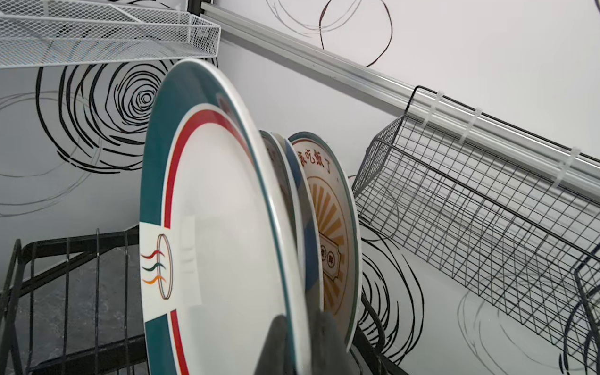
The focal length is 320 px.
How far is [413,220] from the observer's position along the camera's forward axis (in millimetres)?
522

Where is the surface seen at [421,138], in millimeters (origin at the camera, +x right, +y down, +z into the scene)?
(171, -65, 441)

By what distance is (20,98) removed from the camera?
0.423 meters

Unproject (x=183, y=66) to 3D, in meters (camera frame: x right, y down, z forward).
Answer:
(-0.054, -0.053, 0.142)

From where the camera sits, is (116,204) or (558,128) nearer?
(558,128)

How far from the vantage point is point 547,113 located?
0.381 meters

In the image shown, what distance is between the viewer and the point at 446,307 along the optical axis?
21.49 inches

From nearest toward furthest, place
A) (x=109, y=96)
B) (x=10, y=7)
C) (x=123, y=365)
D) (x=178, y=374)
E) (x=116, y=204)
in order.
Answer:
1. (x=178, y=374)
2. (x=10, y=7)
3. (x=123, y=365)
4. (x=109, y=96)
5. (x=116, y=204)

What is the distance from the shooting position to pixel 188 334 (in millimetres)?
197

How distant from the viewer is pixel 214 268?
0.176 m

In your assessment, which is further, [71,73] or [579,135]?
[71,73]

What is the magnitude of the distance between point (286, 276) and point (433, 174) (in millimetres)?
430

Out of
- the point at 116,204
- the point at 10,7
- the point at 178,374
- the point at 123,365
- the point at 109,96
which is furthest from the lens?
the point at 116,204

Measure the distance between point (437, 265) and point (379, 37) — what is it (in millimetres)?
352

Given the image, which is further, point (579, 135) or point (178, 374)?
point (579, 135)

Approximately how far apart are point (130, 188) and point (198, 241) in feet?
1.830

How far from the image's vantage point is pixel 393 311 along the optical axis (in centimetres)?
60.0

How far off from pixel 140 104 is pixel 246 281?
1.802 ft

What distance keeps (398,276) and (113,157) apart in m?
0.558

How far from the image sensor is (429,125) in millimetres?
424

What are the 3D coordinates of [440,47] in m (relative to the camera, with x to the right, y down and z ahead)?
(0.193, -0.180, 0.417)

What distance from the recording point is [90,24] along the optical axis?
409 mm

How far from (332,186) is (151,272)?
0.134m
